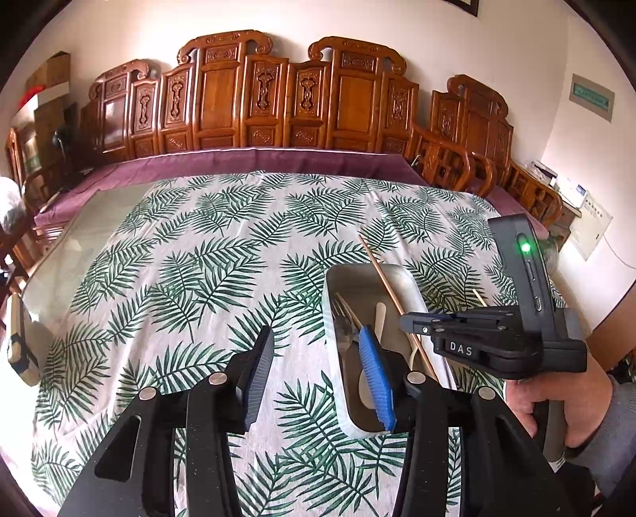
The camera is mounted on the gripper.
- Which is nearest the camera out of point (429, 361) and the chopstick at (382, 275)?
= point (429, 361)
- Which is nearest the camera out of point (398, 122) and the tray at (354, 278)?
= tray at (354, 278)
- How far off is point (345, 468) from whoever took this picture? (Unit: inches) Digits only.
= 7.5
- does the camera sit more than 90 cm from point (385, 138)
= yes
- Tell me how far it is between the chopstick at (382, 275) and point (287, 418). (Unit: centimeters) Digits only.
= 21.8
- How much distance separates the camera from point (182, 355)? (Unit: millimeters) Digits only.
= 258
